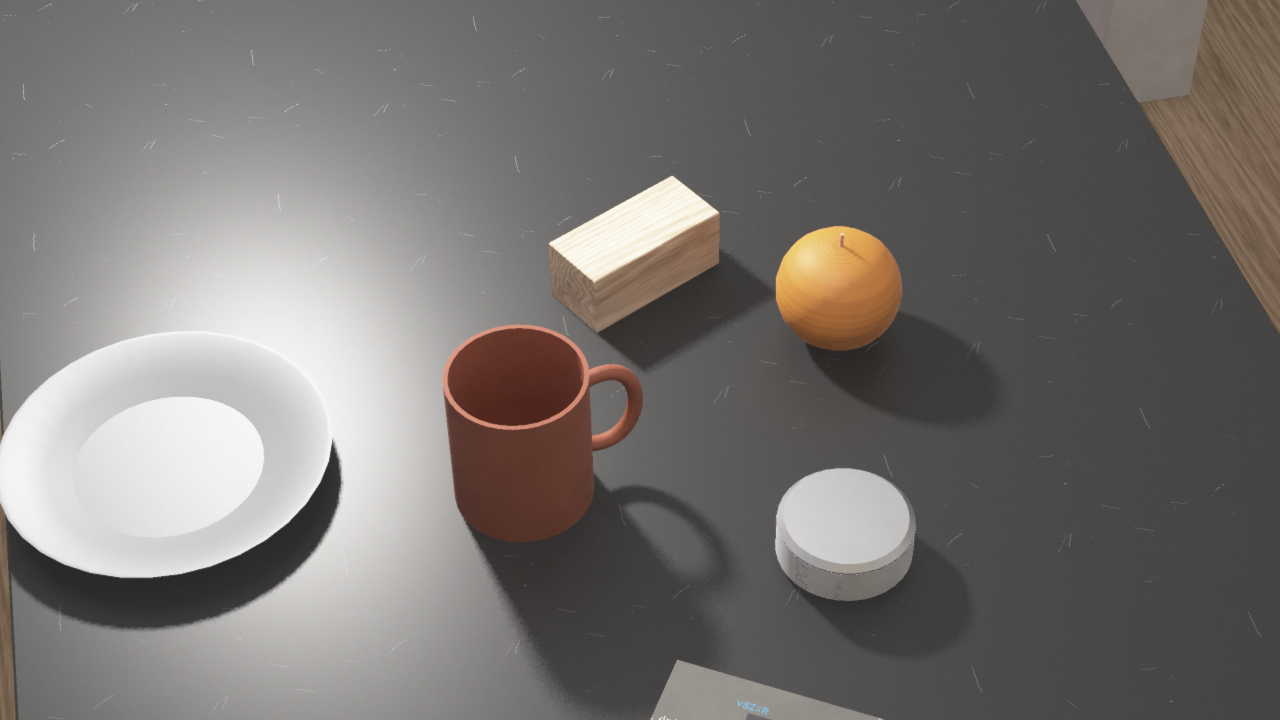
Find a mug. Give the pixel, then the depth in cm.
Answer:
(530, 460), 139.5 cm

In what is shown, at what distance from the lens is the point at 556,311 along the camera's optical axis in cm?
159.3

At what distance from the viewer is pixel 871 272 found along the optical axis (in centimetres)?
151.3

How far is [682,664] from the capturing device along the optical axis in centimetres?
131.5

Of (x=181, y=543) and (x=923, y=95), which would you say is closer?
(x=181, y=543)

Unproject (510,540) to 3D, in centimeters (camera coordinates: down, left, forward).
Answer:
(11.3, 8.1, 144.7)

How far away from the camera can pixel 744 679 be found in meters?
1.31

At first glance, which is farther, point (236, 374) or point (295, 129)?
point (295, 129)

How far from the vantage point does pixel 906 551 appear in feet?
4.59

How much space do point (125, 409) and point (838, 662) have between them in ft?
1.66

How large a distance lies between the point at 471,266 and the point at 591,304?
111 mm

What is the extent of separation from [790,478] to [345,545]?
28.6 cm

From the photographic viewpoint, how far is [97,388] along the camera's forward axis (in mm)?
1530

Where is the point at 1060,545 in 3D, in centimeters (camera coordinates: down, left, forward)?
(11.6, -26.2, 143.9)

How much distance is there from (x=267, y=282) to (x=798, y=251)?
0.38 meters

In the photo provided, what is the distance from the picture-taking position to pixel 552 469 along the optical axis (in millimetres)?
1407

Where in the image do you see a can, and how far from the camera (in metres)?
(845, 534), 1.402 metres

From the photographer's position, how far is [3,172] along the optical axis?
1.71 meters

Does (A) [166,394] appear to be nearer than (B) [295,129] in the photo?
Yes
